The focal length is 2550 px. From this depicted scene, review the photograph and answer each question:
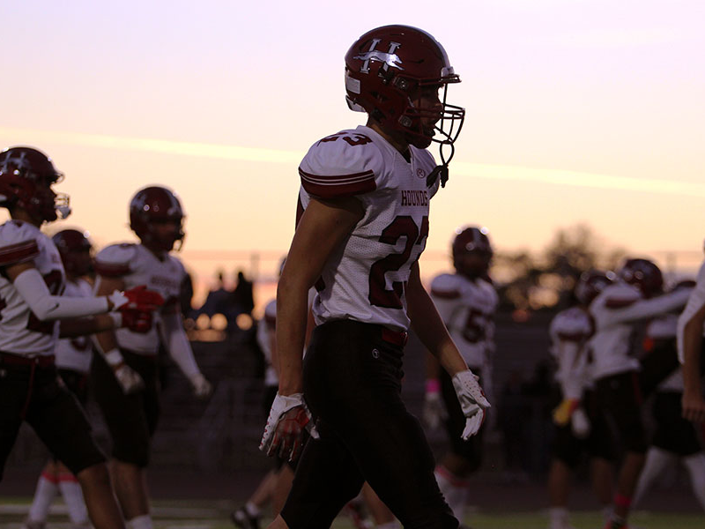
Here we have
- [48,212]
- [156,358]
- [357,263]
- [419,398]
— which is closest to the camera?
[357,263]

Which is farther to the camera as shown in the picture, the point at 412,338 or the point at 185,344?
the point at 412,338

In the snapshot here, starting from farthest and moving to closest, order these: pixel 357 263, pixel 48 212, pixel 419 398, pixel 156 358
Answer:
pixel 419 398 → pixel 156 358 → pixel 48 212 → pixel 357 263

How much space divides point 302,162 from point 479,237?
9983mm

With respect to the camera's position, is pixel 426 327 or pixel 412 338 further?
pixel 412 338

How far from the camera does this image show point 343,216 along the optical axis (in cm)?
788

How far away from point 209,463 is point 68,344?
60.2ft

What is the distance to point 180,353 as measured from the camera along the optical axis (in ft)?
50.0

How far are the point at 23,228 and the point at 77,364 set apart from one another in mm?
6393

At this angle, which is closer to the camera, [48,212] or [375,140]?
[375,140]

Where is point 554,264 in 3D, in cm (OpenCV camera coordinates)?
(342, 1, 4314)

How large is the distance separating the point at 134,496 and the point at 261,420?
24117 millimetres

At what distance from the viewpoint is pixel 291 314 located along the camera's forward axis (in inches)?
304

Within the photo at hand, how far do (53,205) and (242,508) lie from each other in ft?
21.0

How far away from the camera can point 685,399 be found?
12.5 m

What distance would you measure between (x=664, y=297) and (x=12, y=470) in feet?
57.4

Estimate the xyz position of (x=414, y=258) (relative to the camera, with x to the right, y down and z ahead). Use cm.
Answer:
(21, -2, 848)

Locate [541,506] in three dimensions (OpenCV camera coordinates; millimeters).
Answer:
(1895, 2426, 25573)

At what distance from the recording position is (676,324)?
21421 millimetres

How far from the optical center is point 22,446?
117 feet

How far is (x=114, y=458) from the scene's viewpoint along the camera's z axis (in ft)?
47.0

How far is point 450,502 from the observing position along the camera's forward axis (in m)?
16.4

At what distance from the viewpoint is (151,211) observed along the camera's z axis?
15.2 m
